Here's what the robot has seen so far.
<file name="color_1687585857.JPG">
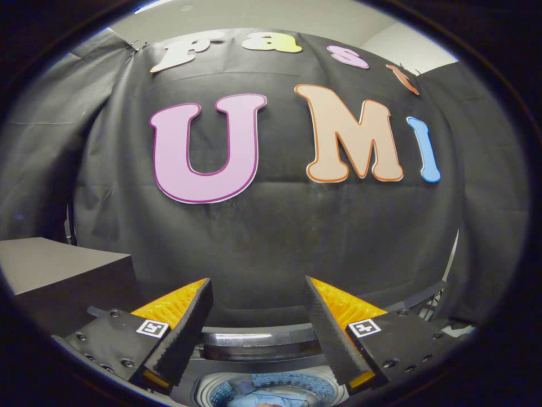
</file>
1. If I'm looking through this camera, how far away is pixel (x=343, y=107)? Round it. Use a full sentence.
Pixel (x=343, y=107) appears at a camera distance of 0.41 meters.
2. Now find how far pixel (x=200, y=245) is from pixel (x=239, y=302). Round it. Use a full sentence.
Between pixel (x=239, y=302) and pixel (x=200, y=245), the distance is 0.20 meters.
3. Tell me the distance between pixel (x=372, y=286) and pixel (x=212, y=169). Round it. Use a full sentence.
From pixel (x=372, y=286) to pixel (x=212, y=169) it is 0.59 meters.
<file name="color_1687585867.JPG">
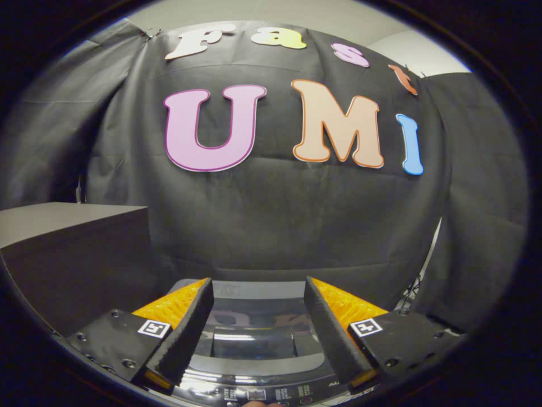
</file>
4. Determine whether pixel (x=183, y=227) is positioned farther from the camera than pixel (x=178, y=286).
Yes
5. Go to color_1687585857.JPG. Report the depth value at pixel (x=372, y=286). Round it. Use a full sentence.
The image puts pixel (x=372, y=286) at a depth of 0.45 meters.
